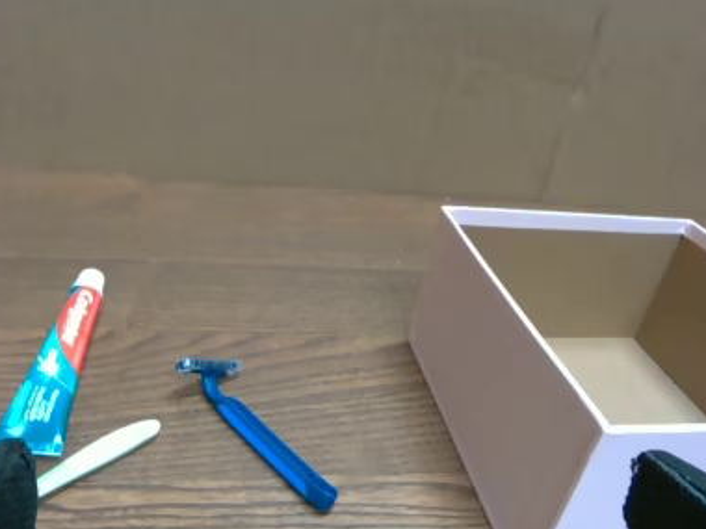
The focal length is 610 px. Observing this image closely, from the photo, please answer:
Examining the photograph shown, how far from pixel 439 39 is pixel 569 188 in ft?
0.78

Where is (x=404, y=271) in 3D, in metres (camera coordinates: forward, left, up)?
(0.501, -0.042, -0.006)

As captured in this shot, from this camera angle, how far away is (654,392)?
16.23 inches

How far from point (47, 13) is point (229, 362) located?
1.170 feet

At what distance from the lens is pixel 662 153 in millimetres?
683

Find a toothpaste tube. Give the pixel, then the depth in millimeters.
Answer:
(58, 377), 315 millimeters

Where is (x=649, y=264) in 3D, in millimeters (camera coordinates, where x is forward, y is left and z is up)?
(429, -208, 0)

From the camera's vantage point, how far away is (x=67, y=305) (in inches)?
14.18

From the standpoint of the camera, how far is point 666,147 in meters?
0.68

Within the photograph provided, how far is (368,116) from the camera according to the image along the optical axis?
597 millimetres

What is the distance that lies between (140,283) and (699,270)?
0.38m

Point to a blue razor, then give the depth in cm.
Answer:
(261, 433), 31.6 cm

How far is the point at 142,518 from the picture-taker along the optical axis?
0.27 metres

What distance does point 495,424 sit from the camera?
29.3 cm

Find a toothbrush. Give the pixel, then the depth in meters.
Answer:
(103, 453), 0.289 meters

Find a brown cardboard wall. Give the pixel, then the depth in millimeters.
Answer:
(296,51), 551 millimeters

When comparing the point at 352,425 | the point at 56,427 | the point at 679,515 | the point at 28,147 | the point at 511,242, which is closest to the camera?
the point at 679,515

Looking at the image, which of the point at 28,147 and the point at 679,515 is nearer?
the point at 679,515

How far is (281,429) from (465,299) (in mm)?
122

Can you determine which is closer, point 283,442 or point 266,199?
point 283,442

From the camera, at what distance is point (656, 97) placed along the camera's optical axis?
0.64 metres
